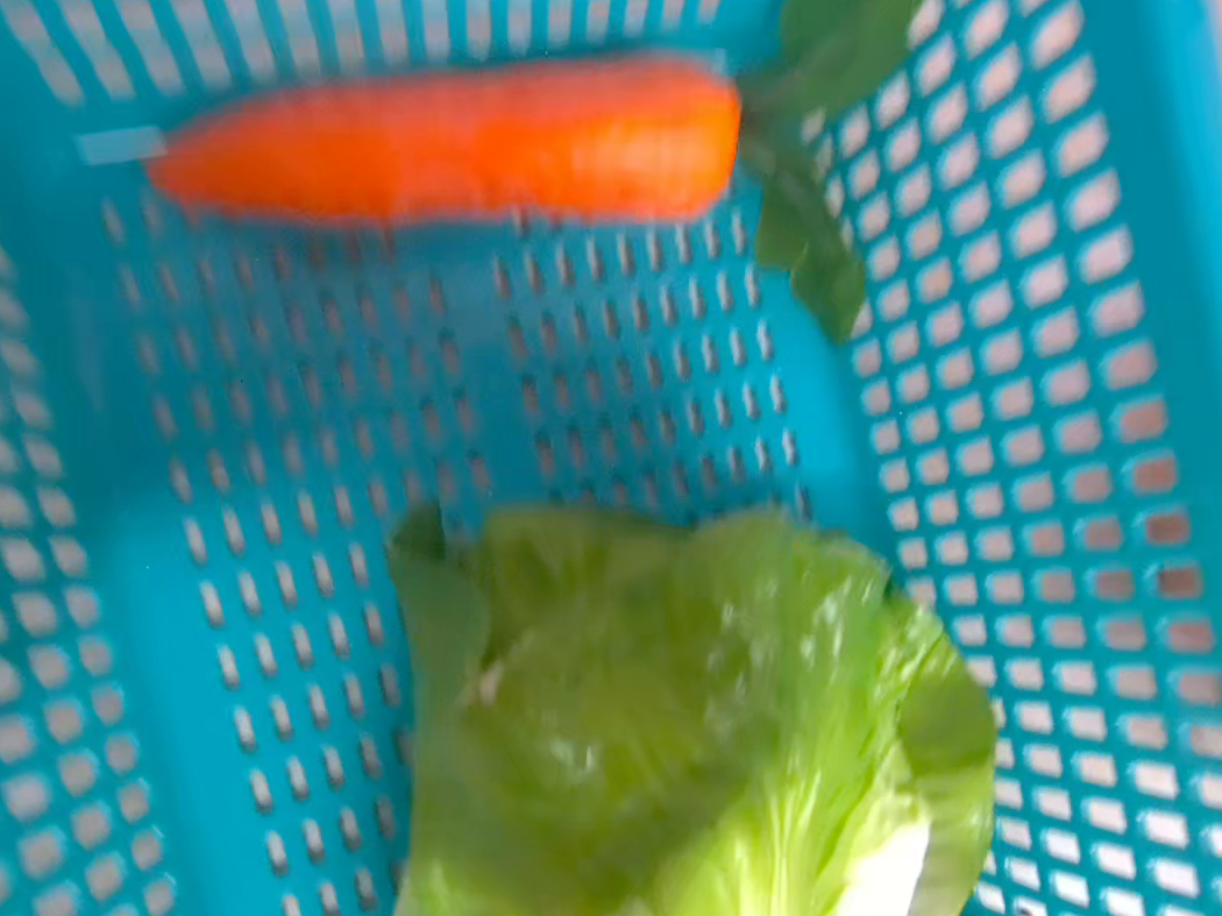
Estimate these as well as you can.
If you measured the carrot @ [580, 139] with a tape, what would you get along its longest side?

Looks like 0.141 m.

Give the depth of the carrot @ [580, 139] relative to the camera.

Looks like 0.191 m.

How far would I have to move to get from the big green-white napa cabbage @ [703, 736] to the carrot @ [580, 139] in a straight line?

Around 0.137 m.

